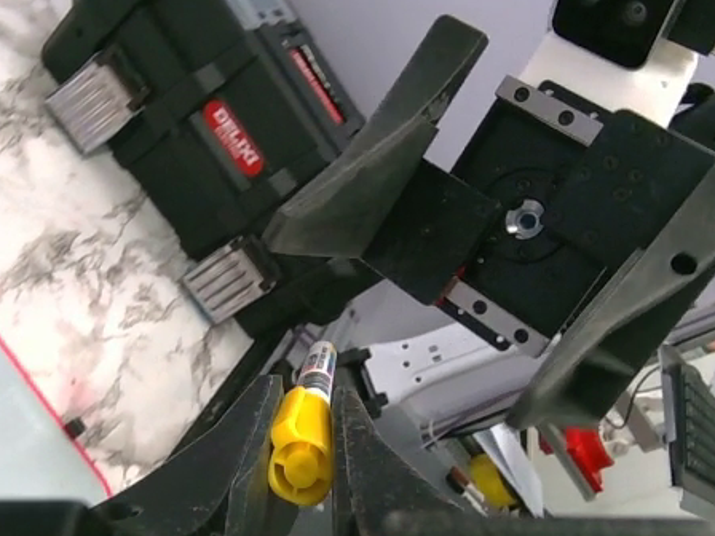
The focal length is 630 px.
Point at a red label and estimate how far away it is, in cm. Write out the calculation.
Position in the image: (237, 142)
Endpoints: (208, 102), (258, 172)
Size in pixels = √((258 - 208)² + (172 - 102)²) = 86 px
Real size ≈ 8.2 cm
Depth = focal length × real size / size in pixels = 630 × 8.2 / 86 = 60.1 cm
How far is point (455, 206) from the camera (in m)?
0.249
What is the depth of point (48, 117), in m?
0.624
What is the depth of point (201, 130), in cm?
61.2
